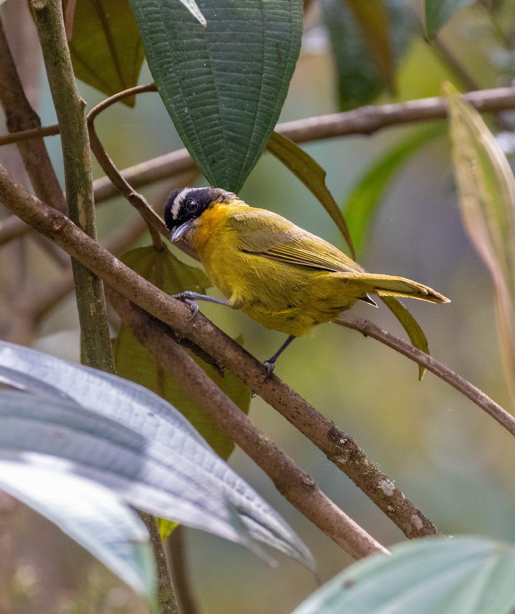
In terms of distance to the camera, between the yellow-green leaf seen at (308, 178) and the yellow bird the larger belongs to the yellow bird.
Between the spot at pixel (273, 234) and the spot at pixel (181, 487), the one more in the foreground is the spot at pixel (181, 487).
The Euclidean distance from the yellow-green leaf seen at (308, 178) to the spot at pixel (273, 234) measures 8.8 centimetres.
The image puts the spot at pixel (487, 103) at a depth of 51.5 centimetres.
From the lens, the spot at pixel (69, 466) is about 23.8 centimetres away.
